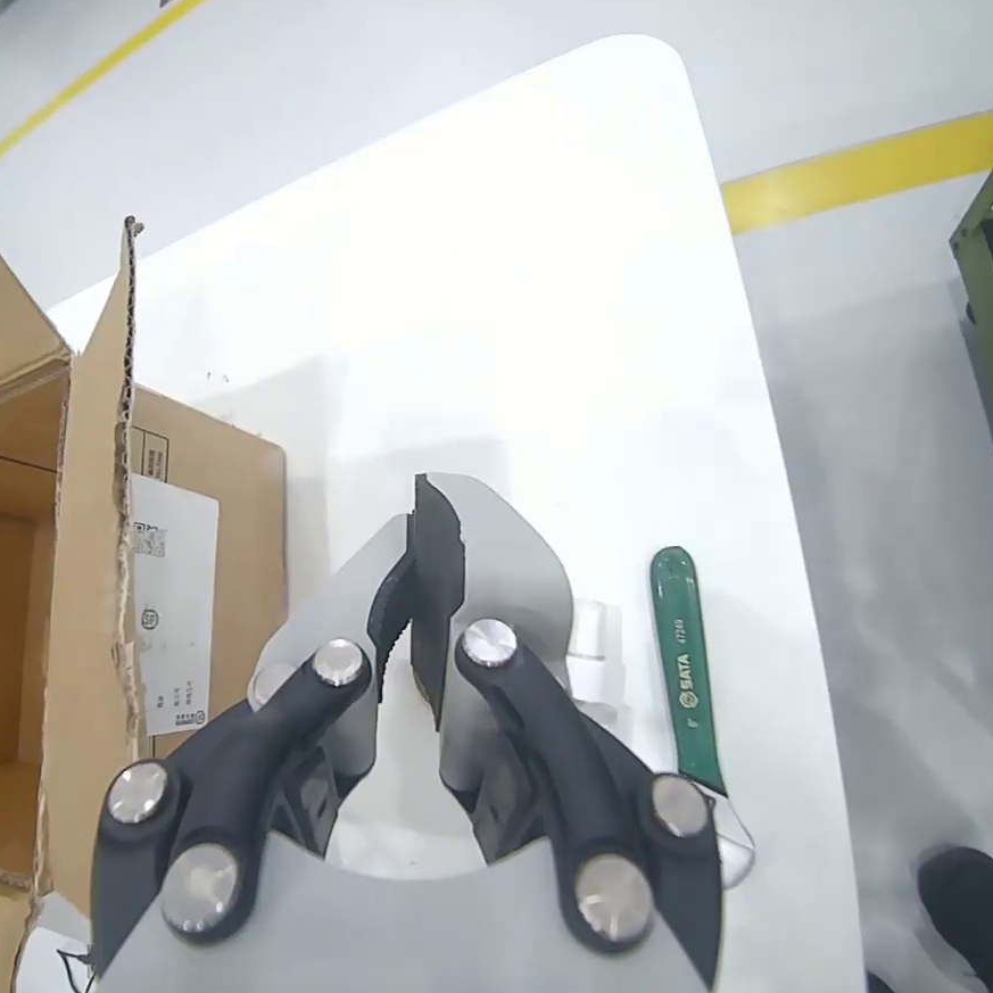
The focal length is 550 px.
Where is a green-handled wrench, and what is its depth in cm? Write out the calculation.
Position in the image: (671, 570)
Edge pixels: (662, 550), (733, 885)
Size in pixels = sqrt((733 - 662)^2 + (885 - 550)^2) = 342 px
Actual size: about 15.2 cm
Distance from the camera = focal length * actual size / size in pixels = 550 * 15.2 / 342 = 24.4 cm
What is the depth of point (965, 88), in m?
0.738
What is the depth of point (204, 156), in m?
1.527
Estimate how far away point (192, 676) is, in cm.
30.5
